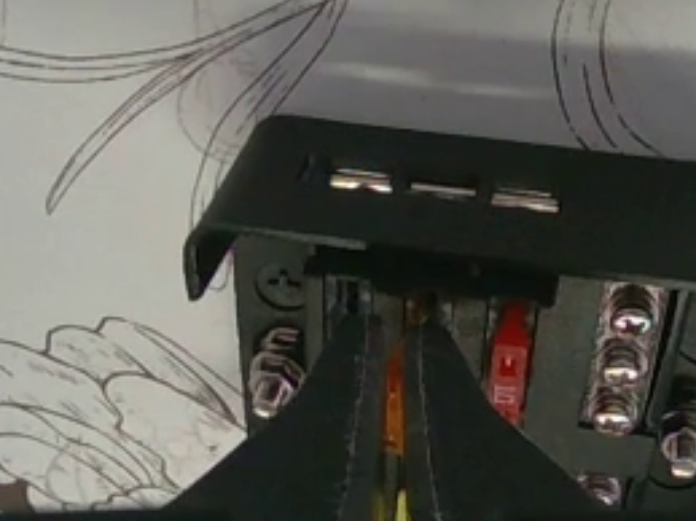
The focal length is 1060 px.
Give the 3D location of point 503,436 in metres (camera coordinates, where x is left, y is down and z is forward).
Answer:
(-0.015, 0.016, 0.098)

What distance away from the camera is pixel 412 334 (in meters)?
0.14

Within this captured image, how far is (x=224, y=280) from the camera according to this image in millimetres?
199

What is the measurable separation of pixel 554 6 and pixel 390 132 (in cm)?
3.4

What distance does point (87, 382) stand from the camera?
0.23 metres

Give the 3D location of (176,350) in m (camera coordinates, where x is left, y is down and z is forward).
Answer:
(0.034, 0.018, 0.214)

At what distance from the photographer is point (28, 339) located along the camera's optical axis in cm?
22.1

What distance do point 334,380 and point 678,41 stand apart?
3.03 inches

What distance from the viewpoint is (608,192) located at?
15.6 centimetres

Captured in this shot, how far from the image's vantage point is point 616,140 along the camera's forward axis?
0.16 metres

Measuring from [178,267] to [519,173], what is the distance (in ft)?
0.23

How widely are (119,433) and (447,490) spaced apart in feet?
0.53

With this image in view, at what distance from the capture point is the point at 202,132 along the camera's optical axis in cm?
18.1

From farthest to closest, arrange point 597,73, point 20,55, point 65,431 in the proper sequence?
point 65,431, point 20,55, point 597,73

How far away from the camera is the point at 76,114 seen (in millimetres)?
184

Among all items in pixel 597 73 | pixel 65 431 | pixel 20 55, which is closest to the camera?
pixel 597 73

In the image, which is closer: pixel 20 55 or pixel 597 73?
pixel 597 73

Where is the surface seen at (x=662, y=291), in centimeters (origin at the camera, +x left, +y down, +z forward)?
(-4.6, 0.5, 15.2)

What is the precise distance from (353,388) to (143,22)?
0.08m

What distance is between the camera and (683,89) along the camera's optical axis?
0.16 meters

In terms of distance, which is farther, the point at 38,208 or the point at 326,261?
the point at 38,208

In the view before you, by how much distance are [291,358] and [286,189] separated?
0.03 meters

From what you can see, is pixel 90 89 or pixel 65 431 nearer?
pixel 90 89
